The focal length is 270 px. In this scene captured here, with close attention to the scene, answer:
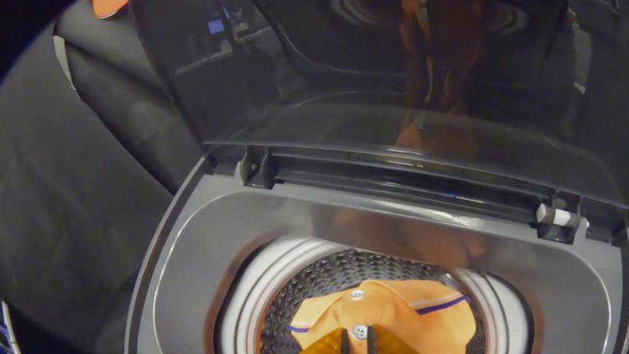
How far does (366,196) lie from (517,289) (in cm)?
16.1

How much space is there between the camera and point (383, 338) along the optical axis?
4.11 inches

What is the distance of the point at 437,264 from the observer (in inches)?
7.66

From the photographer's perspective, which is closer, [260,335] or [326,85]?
[326,85]

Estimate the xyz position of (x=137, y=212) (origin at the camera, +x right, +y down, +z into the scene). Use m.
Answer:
(-0.628, 0.101, 0.775)

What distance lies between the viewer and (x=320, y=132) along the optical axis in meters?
0.18

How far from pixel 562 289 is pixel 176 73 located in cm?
35.1

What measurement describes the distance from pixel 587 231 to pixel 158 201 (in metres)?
1.04

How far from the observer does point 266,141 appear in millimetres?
207

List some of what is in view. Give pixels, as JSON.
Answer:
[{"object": "orange shirt", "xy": [395, 312]}, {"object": "open washing machine", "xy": [594, 295]}, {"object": "lid", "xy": [403, 63]}]

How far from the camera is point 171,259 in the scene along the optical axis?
0.644 feet

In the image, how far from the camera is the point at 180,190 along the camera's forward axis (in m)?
0.23

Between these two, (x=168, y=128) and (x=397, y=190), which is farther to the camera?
(x=168, y=128)

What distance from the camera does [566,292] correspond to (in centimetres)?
10.4

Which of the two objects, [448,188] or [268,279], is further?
[268,279]

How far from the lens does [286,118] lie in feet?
0.60

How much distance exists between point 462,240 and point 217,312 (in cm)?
22.6

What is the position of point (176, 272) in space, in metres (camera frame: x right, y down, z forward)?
(-0.125, 0.086, 0.196)
